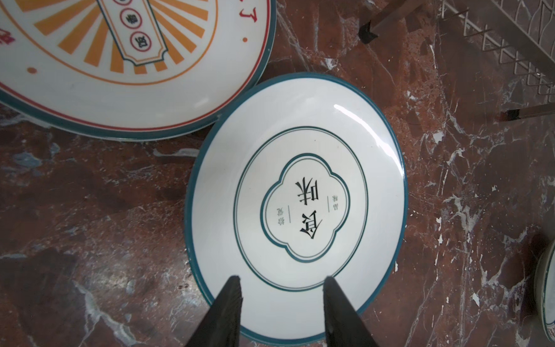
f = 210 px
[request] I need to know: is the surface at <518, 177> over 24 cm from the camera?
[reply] yes
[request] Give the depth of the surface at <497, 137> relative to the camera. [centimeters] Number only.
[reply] 31.0
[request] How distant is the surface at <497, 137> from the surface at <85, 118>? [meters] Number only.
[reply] 0.483
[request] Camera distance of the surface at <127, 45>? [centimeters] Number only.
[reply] 13.3
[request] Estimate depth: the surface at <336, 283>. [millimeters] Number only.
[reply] 87
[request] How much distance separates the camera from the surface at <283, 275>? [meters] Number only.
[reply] 0.180
